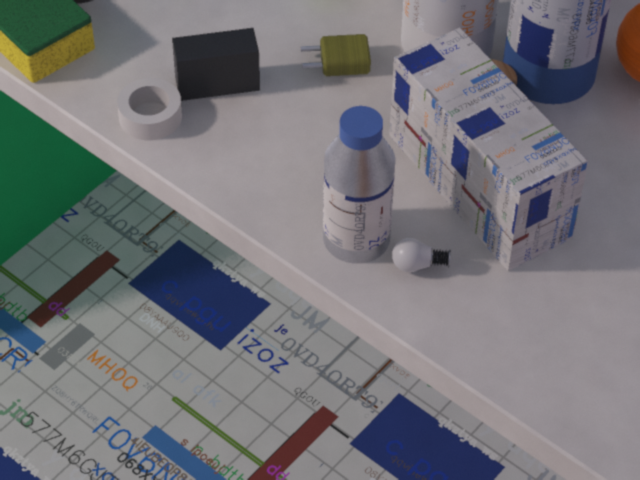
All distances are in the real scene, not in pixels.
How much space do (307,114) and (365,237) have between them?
158 mm

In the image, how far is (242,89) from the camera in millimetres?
1340

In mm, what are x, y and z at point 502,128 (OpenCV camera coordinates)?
(131, -80, 1204)

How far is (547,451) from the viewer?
115.1 cm

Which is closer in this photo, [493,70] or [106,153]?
[493,70]

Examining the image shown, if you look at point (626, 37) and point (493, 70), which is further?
point (626, 37)

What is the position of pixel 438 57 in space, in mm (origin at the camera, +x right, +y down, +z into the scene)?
(88, -136, 1247)

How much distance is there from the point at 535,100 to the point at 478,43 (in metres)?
0.064

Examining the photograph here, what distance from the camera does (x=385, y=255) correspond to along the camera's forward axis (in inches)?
48.93

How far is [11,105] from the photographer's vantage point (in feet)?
7.127

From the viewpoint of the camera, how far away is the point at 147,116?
1.302 m

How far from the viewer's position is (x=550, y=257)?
1.243 m

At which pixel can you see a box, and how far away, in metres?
[486, 148], 1.192 metres

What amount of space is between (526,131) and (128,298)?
1.199 meters

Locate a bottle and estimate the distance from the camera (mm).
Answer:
[358,188], 1171 mm

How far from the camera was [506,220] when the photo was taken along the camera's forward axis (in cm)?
120.0

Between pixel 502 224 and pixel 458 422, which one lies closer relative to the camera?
pixel 502 224

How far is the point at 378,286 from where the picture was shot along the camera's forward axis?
122.5 cm

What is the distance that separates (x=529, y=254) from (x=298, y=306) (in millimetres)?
1095
